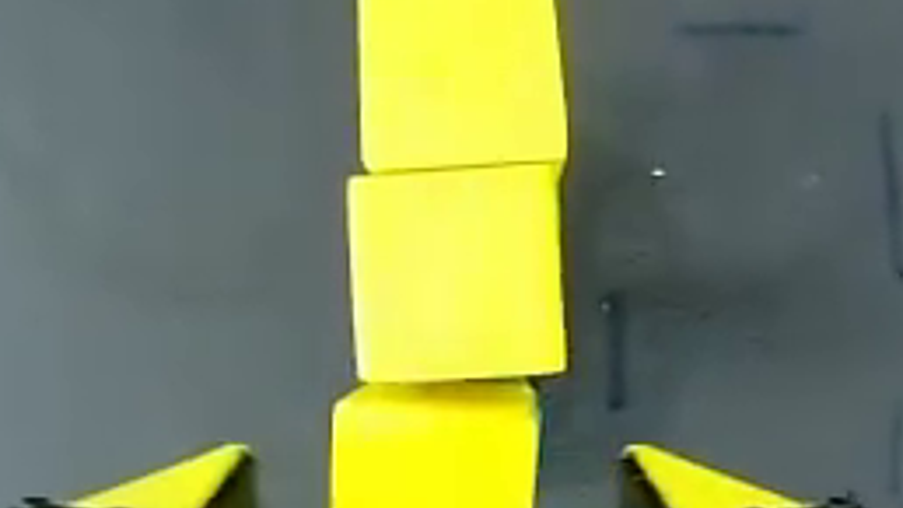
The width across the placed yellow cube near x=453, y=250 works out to 29 mm.
